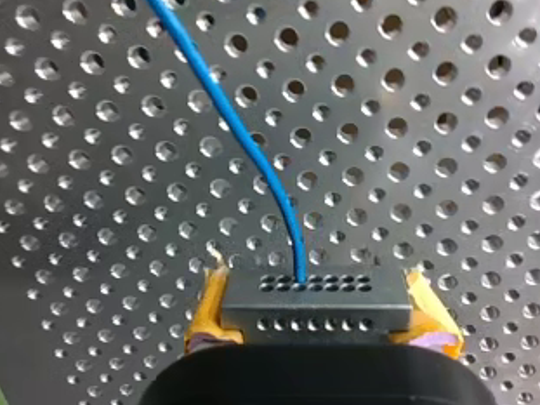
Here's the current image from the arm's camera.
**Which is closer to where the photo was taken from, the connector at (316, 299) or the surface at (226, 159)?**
The connector at (316, 299) is nearer the lens.

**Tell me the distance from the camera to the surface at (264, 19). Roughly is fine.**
203mm or so.

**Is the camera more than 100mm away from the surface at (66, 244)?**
Yes.

